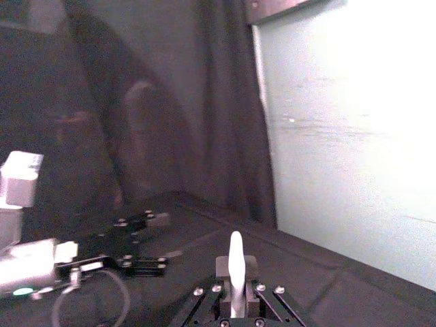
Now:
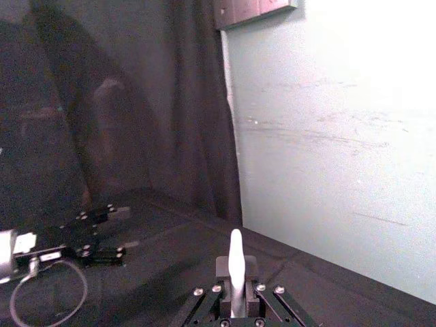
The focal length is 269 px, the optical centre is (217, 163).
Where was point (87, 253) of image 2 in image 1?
[129, 263]
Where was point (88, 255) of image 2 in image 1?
[129, 265]
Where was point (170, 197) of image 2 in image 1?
[204, 200]
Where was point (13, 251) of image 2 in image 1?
[55, 261]
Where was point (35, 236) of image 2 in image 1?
[76, 245]
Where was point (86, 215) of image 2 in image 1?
[125, 222]
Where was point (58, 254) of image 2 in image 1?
[99, 264]
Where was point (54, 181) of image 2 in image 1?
[89, 185]
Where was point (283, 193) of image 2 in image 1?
[322, 195]
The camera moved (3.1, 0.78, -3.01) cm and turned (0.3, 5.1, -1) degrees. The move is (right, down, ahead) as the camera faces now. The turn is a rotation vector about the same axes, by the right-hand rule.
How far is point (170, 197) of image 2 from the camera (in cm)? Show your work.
In image 1: (204, 200)
Lens distortion: small
With the camera's turn undone = (204, 200) rotated by (-0.3, -5.1, 1) degrees = (179, 201)
Disparity in x = 179 - 170 = 9 px, too small to triangulate
Estimated depth ~ 80.6 cm
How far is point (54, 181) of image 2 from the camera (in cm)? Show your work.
In image 1: (89, 185)
Lens distortion: small
With the camera's turn undone = (89, 185) rotated by (-0.3, -5.1, 1) degrees = (58, 185)
Disparity in x = 58 - 54 = 4 px, too small to triangulate
Estimated depth ~ 76.8 cm
